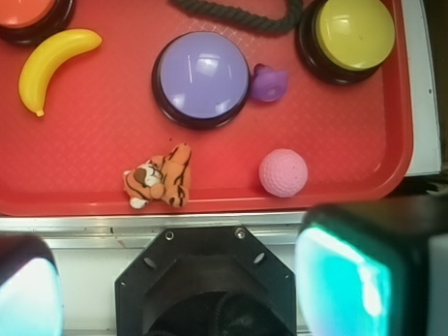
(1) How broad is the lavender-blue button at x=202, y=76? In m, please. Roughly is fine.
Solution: around 0.08 metres
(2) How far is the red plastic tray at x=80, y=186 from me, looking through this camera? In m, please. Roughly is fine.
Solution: around 0.30 metres
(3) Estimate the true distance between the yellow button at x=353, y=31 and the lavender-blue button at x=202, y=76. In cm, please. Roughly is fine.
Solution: around 14 centimetres
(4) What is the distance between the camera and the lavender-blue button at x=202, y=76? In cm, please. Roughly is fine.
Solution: around 27 centimetres
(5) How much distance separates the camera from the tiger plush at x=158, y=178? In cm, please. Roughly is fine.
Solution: around 28 centimetres
